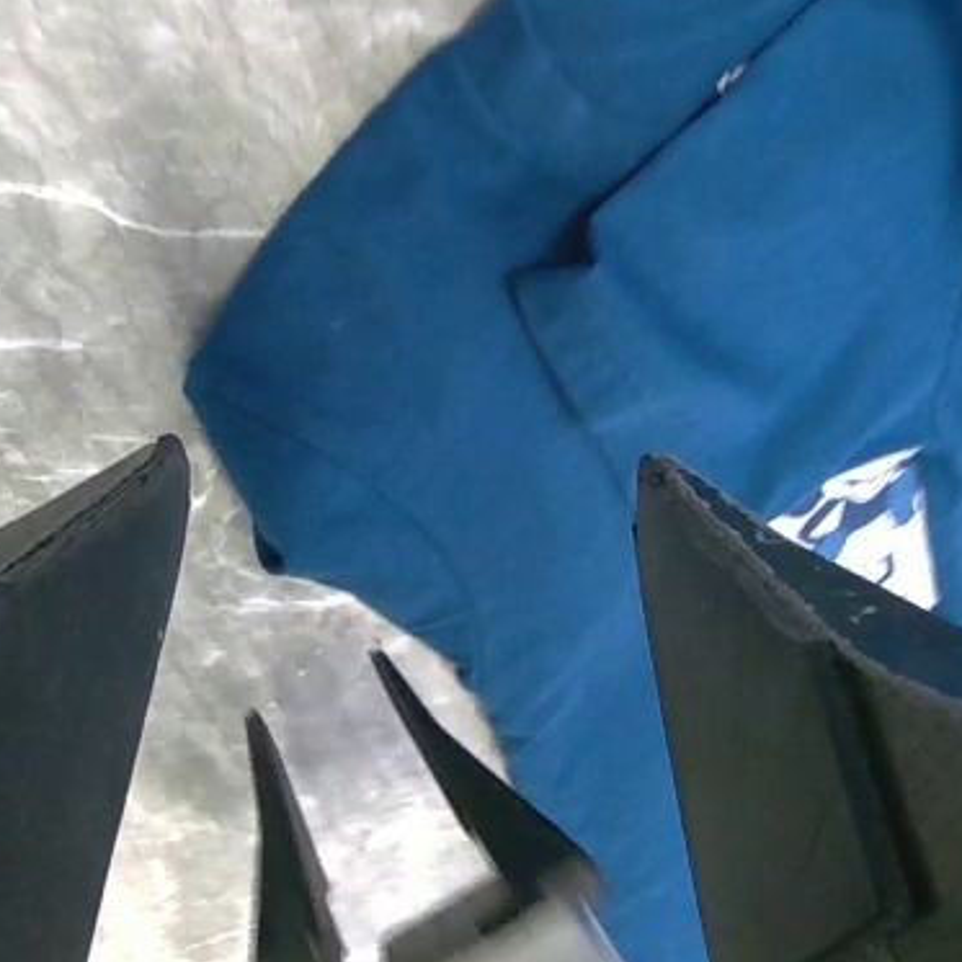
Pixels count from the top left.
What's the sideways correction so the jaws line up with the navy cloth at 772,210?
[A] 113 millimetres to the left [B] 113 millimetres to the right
[B]
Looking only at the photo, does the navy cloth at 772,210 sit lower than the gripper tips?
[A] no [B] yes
[A]
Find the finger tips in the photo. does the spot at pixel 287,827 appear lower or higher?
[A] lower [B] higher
[A]
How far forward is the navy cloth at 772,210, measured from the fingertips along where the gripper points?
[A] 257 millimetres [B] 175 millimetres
[B]
